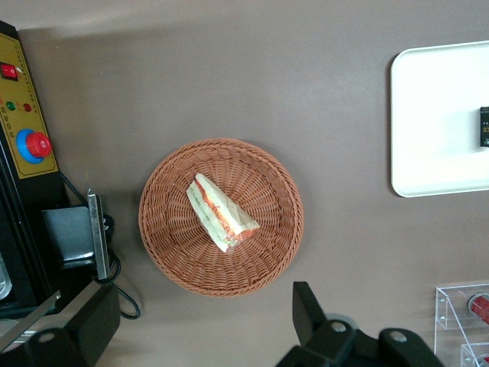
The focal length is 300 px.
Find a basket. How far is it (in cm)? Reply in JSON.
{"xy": [160, 230], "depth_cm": 55.7}
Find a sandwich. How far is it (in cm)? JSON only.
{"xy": [222, 211], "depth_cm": 47.8}
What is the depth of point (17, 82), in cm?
48.5
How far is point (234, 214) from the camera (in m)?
0.481
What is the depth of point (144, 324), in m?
0.631
